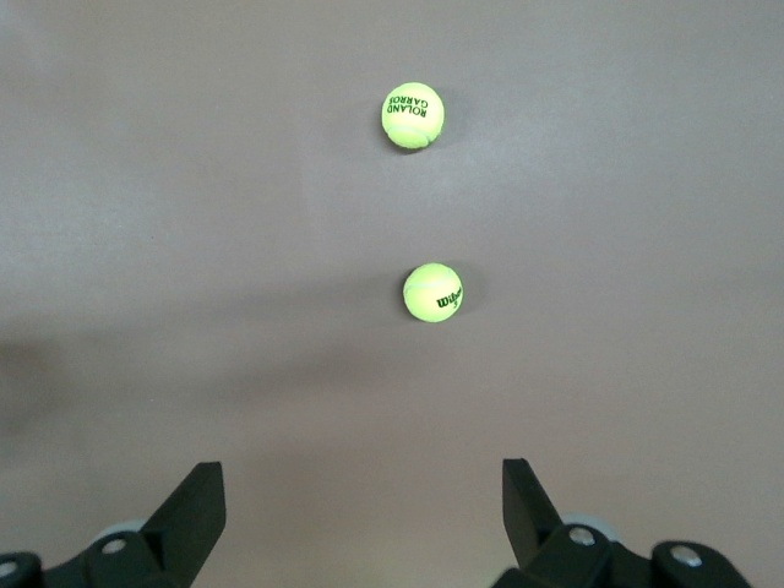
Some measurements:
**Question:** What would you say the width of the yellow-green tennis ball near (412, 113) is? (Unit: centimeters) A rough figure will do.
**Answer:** 6 centimeters

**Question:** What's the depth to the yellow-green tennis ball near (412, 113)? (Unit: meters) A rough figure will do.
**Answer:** 0.49 meters

